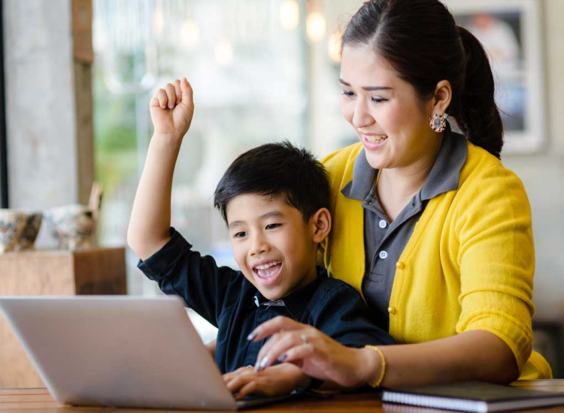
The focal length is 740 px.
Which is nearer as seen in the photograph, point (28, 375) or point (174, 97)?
point (174, 97)

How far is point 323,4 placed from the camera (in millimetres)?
5266

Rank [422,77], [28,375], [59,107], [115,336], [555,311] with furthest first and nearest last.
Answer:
[555,311]
[59,107]
[28,375]
[422,77]
[115,336]

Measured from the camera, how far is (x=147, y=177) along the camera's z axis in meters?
1.54

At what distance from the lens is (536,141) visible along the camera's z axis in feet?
16.3

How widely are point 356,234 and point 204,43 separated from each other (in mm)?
4367

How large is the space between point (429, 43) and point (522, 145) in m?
3.76

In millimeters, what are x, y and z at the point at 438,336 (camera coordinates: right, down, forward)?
(301, 249, 1421)

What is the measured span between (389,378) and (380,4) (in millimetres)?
784

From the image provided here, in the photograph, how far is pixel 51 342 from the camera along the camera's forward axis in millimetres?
1084

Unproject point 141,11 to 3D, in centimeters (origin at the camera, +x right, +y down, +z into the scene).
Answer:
(-78, -109, 413)

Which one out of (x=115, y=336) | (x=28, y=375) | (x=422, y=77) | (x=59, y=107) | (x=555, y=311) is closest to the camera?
(x=115, y=336)

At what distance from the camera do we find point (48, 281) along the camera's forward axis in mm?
2070

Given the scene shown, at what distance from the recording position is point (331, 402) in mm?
1135

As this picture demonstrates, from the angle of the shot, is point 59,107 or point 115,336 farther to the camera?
point 59,107

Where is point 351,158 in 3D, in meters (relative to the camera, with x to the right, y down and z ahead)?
(0.16, -0.11, 1.72)

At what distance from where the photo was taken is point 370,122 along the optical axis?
145cm

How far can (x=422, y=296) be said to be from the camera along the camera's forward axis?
141 centimetres

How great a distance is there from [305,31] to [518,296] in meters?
4.74

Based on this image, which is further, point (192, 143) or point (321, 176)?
point (192, 143)

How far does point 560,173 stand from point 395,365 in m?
4.25

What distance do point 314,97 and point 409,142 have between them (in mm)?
4075

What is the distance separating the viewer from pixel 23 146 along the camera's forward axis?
8.87 ft
